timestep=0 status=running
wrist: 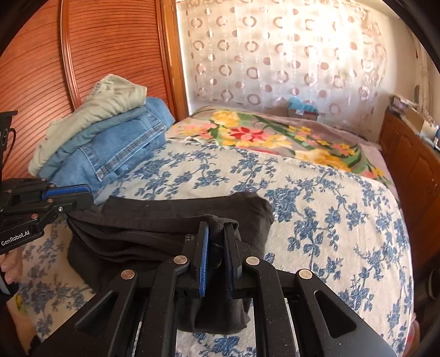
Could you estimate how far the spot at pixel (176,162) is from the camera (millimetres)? 308
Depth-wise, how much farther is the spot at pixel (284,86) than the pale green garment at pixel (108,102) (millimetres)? 1379
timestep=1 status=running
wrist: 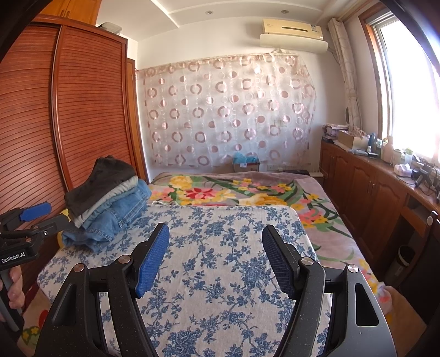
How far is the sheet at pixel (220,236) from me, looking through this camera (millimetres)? 409
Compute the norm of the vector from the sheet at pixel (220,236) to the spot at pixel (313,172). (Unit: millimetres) 2074
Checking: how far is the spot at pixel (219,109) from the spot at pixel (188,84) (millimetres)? 533
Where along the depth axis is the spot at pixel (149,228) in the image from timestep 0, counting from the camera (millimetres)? 141
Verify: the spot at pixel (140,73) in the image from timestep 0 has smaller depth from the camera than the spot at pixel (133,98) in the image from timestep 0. no
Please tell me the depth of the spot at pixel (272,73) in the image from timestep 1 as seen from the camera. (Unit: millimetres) 1675
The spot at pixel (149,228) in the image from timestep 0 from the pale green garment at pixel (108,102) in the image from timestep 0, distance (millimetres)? 196
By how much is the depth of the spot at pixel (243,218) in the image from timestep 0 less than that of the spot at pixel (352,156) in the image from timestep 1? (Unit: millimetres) 1040
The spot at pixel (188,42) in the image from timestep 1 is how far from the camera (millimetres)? 1669
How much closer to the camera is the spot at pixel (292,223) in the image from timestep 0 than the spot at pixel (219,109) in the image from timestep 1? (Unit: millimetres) 1788
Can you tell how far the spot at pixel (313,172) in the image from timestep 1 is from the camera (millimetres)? 2006
